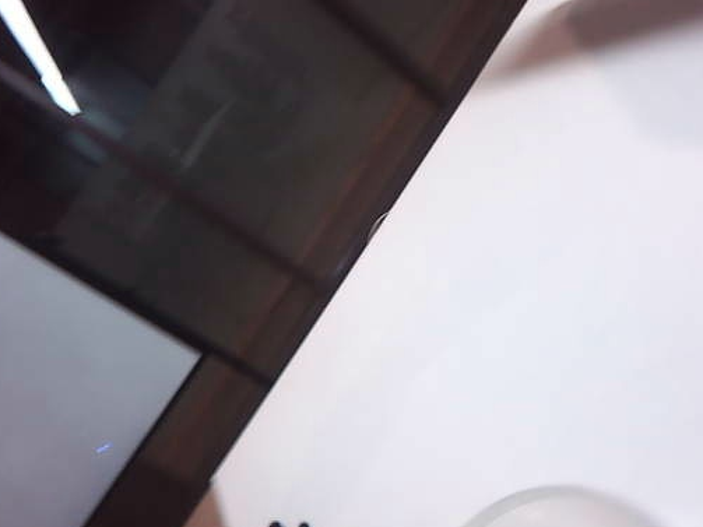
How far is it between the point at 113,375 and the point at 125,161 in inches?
51.64

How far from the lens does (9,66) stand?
2307 mm

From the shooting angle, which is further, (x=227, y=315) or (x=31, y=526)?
(x=227, y=315)

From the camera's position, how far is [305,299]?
2769 mm

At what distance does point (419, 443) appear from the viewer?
498mm

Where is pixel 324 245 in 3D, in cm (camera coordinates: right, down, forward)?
(-11.6, -7.9, 277.3)

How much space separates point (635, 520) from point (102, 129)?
247.3cm

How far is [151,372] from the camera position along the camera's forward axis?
141.1cm

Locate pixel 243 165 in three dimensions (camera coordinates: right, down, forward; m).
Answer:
(-0.442, -0.402, 2.617)

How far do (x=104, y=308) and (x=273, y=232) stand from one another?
4.454ft

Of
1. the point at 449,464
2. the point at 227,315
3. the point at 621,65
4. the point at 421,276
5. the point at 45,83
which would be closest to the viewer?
the point at 449,464

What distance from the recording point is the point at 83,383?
4.459ft

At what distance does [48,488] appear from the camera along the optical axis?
1.34 m

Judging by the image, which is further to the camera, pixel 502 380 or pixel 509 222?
pixel 509 222

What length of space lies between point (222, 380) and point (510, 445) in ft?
7.60

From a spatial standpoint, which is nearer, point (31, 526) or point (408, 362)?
point (408, 362)

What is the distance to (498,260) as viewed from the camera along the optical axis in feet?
1.84

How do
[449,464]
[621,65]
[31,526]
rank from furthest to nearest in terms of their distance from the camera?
1. [31,526]
2. [621,65]
3. [449,464]

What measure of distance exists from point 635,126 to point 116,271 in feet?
7.52

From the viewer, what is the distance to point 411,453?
49.9cm

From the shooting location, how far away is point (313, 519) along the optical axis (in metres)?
0.56

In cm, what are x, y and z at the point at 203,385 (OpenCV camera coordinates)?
(-60.6, 49.7, 258.4)

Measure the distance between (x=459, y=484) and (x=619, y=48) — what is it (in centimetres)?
42.4
